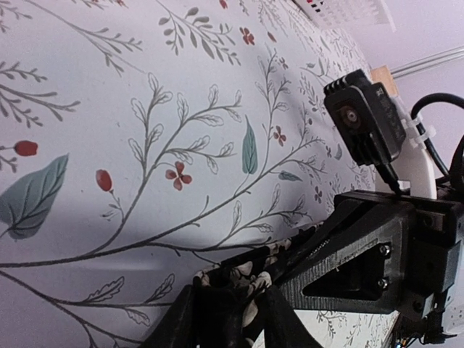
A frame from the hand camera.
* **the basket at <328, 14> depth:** 0.263 m.
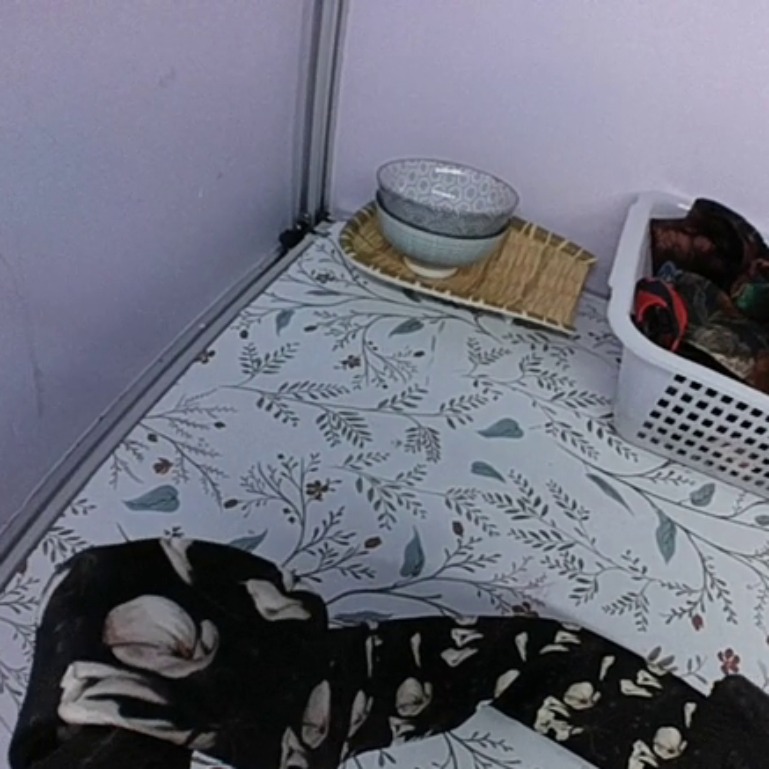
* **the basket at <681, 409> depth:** 0.351 m.
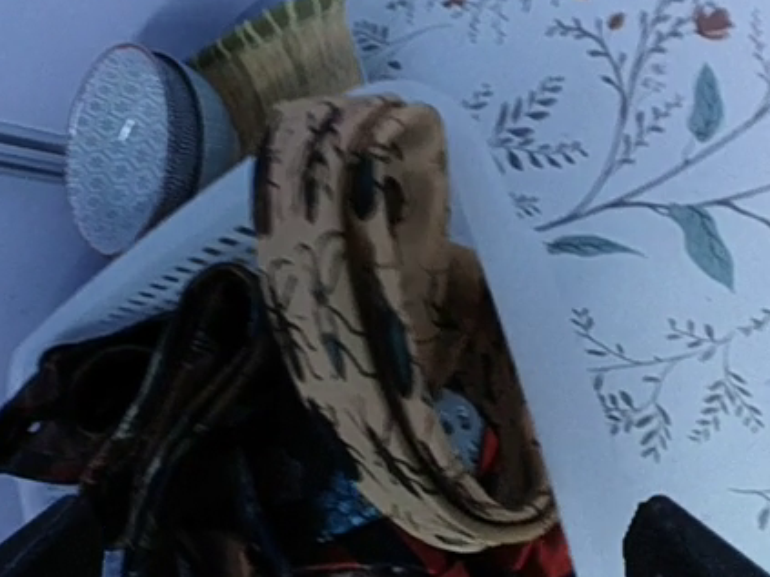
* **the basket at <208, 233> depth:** 0.234 m.
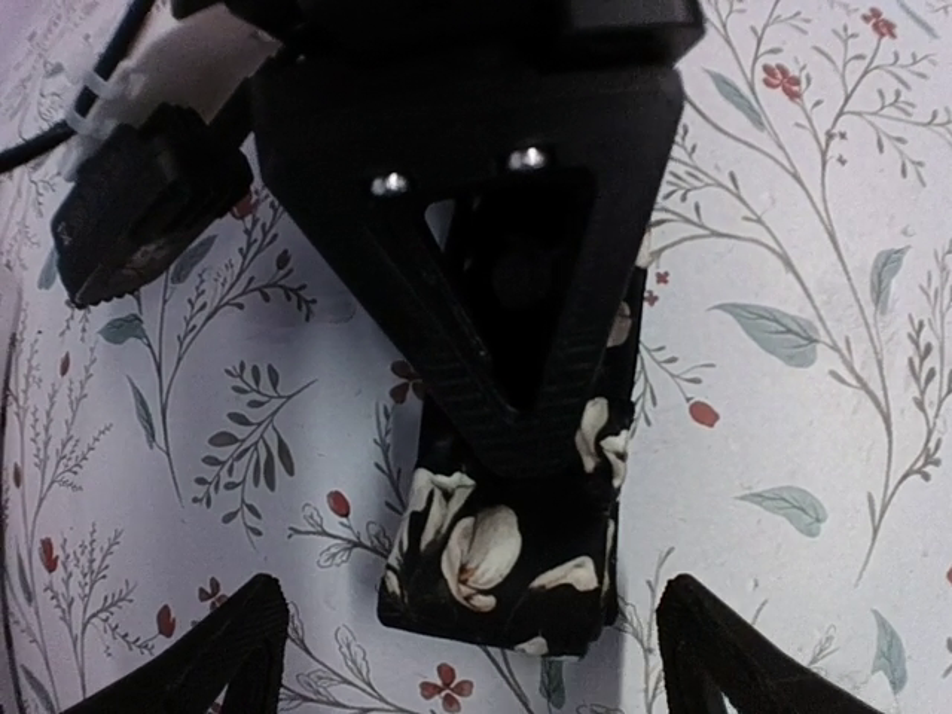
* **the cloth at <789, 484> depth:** 0.108 m.
